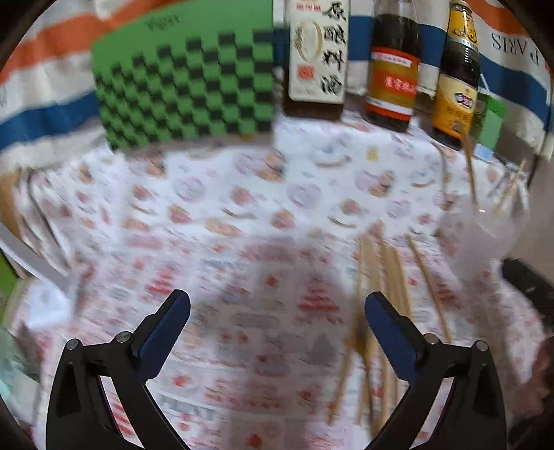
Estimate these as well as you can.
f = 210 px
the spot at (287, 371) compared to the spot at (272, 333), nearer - The spot at (287, 371).
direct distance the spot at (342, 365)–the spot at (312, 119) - 25 centimeters.
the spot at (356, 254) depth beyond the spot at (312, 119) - 5 centimeters.
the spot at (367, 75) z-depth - 19 centimeters.
